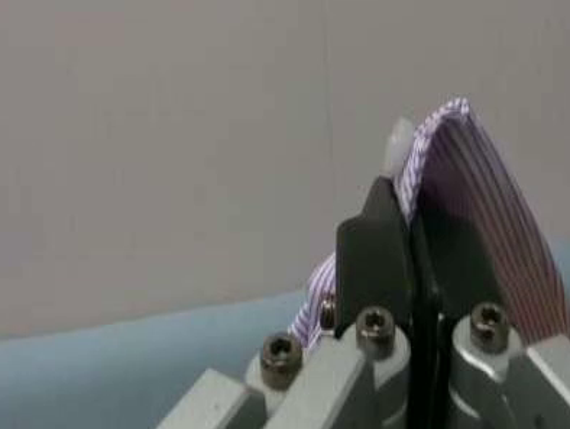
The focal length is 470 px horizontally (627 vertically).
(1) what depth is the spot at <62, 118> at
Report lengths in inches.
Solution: 26.1 inches
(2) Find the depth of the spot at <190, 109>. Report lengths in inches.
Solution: 26.5 inches
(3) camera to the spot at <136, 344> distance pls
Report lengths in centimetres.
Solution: 65.5 centimetres
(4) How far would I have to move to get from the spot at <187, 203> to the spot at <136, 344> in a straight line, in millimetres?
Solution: 154 millimetres
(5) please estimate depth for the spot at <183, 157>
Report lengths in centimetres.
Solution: 67.3 centimetres
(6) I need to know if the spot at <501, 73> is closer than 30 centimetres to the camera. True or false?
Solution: false
